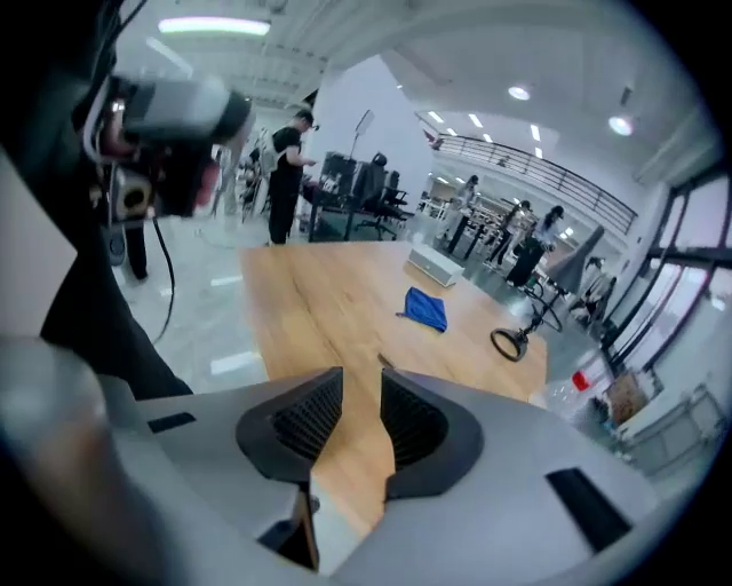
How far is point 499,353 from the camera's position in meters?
0.463

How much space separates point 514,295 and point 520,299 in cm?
16.1

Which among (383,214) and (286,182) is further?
(383,214)

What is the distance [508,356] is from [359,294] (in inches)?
21.01

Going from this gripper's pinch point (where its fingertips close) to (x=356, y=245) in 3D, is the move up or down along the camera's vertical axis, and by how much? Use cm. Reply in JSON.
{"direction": "up", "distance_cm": 26.2}

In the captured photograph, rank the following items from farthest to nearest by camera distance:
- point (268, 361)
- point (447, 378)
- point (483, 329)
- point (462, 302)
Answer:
point (462, 302)
point (483, 329)
point (447, 378)
point (268, 361)

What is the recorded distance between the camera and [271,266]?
21.02 inches

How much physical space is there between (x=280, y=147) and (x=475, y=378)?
2.009 meters

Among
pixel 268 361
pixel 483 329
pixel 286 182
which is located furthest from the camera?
pixel 286 182

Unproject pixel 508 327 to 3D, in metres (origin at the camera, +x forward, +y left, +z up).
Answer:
(0.596, -0.614, -0.169)

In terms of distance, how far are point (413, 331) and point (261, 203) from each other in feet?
6.556

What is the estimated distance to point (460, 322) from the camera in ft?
1.791

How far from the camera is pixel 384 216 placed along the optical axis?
8.167ft

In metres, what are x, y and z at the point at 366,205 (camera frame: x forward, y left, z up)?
(2.317, -0.051, 1.170)

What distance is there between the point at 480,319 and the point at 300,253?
2.458ft

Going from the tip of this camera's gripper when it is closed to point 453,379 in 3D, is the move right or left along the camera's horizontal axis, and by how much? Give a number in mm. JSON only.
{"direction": "right", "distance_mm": 223}

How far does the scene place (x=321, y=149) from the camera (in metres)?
2.423

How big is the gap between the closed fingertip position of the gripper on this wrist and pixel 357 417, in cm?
22.7

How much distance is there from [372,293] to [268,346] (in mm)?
340

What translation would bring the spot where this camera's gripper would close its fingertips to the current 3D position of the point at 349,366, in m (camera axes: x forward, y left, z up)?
(0.227, 0.021, -0.108)

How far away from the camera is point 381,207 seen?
238.1 centimetres

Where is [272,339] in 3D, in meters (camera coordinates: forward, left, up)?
(0.336, 0.192, -0.110)

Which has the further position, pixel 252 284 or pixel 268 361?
pixel 252 284

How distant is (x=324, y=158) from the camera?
2538 millimetres

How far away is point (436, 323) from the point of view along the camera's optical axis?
19.22 inches

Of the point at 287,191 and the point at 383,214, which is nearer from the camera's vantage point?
the point at 287,191

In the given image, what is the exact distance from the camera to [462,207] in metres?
2.745
